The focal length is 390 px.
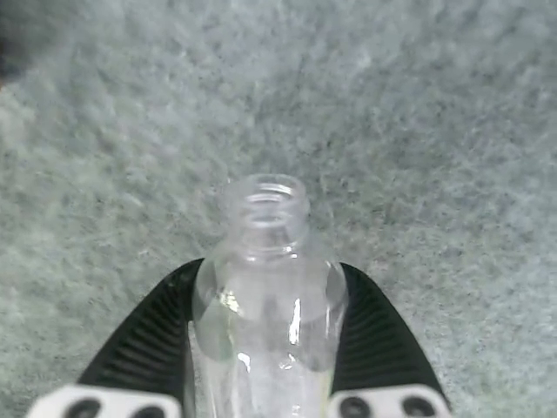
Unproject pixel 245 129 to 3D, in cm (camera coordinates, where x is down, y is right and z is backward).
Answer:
(-2.5, -1.3, -12.3)

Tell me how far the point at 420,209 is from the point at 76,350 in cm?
15.6

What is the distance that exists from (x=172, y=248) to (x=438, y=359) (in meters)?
0.115

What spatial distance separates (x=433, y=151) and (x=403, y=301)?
0.059 meters

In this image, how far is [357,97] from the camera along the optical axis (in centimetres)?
11.6

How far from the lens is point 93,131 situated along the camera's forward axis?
127mm

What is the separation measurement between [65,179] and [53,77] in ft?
0.111

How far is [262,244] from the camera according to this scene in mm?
127

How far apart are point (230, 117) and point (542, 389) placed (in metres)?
0.168

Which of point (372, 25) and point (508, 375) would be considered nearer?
point (372, 25)

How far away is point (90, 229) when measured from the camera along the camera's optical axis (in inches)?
5.66

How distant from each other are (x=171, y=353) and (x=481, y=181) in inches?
4.09

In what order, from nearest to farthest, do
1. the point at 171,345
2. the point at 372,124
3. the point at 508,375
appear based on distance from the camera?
the point at 171,345 < the point at 372,124 < the point at 508,375

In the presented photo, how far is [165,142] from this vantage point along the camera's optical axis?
127mm

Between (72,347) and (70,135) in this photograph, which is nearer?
(70,135)

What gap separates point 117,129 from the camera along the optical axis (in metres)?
0.126

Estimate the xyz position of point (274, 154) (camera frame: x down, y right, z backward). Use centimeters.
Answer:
(-1.8, -0.4, -12.6)

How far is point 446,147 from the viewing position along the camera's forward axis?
121 millimetres

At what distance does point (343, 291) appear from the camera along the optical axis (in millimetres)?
118

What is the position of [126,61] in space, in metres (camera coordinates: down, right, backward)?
(-0.044, -0.047, -0.117)

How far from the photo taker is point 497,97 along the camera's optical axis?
113mm

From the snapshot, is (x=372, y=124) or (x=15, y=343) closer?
(x=372, y=124)

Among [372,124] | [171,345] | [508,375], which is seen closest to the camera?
[171,345]
